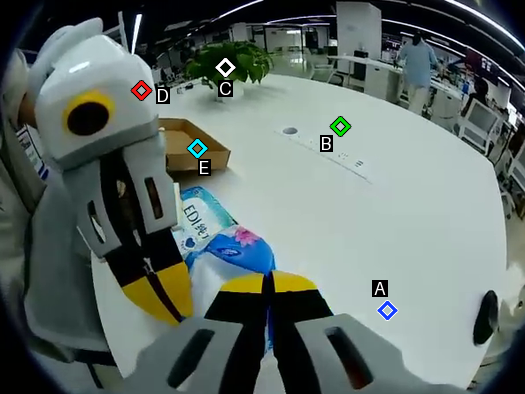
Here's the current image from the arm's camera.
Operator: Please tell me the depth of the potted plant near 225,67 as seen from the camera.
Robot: 59.4 cm.
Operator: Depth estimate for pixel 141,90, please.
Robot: 7.0 cm.
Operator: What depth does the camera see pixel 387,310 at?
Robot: 16.8 cm.
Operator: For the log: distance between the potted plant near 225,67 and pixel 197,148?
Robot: 41.3 cm.
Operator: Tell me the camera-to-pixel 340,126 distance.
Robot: 48.1 cm.
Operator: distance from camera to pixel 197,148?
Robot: 44.7 cm.
